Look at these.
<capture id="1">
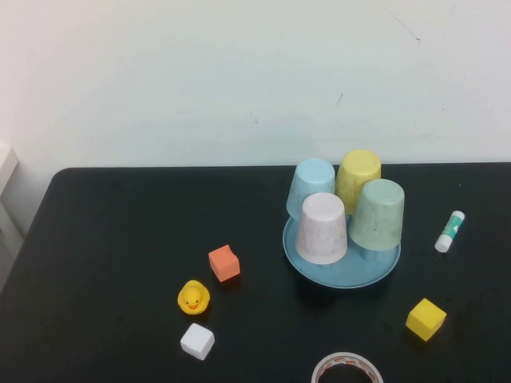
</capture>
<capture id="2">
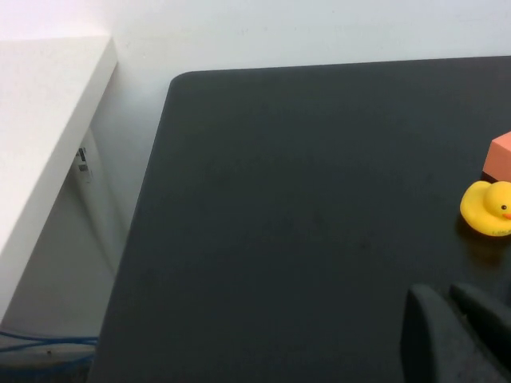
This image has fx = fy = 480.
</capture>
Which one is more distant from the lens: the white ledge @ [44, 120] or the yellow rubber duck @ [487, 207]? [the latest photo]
The white ledge.
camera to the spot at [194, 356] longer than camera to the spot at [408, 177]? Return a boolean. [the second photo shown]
False
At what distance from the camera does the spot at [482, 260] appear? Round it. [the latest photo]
~42 cm.
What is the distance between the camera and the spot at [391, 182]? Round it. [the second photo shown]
~50 cm.
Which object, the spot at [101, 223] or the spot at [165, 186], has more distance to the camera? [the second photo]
The spot at [101, 223].
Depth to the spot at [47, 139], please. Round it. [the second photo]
~51 cm.
